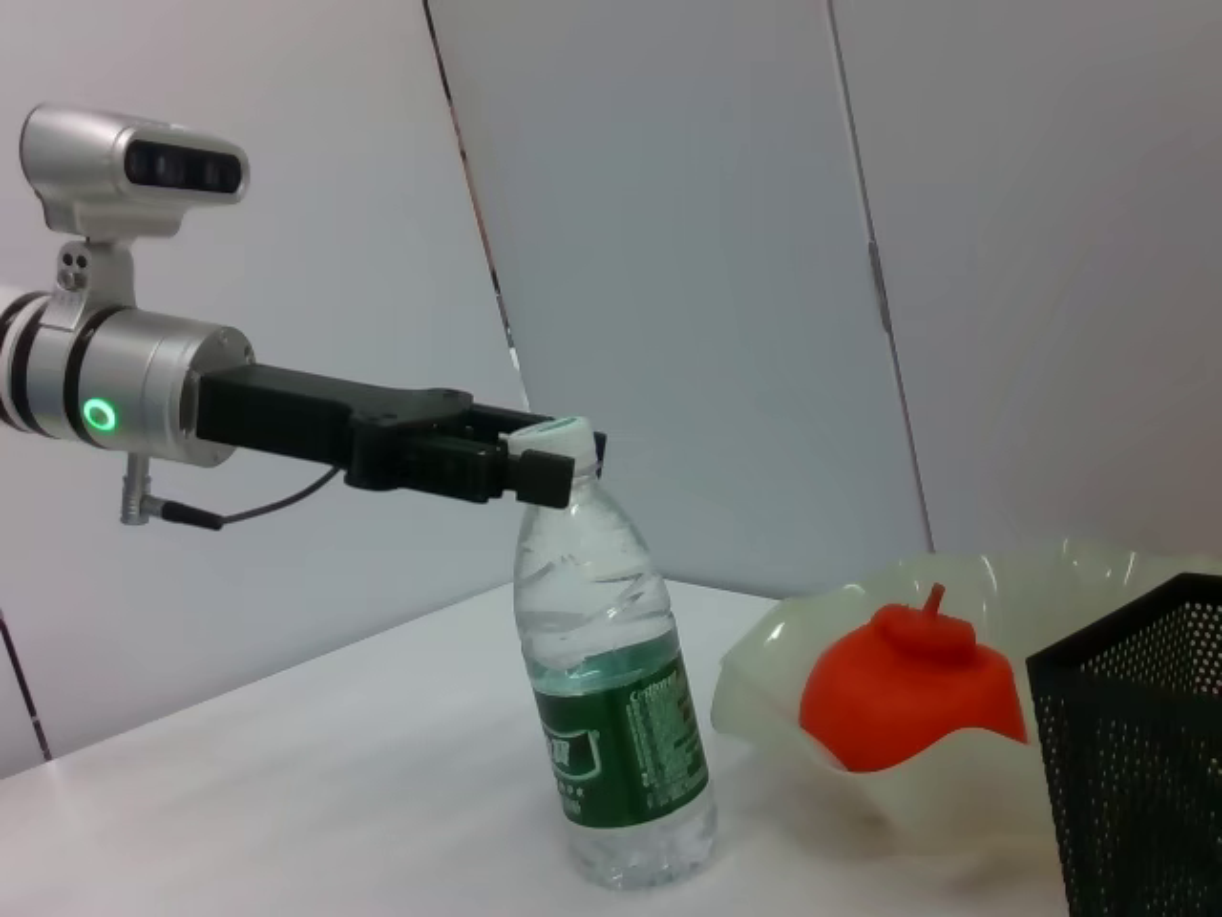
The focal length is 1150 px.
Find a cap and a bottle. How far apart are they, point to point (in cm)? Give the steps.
Cap: pixel (569, 434), depth ≈ 42.7 cm
Bottle: pixel (592, 600), depth ≈ 42.2 cm
Gap in the image plane ≈ 6.2 cm
Depth gap = 42.7 − 42.2 = 0.5 cm
Straight-line distance = √(gap in the image plane² + depth gap²) = √(6.2² + 0.5²) = 6.2 cm
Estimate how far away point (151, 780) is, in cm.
68.5
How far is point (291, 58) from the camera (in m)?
0.86
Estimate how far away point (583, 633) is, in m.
0.42
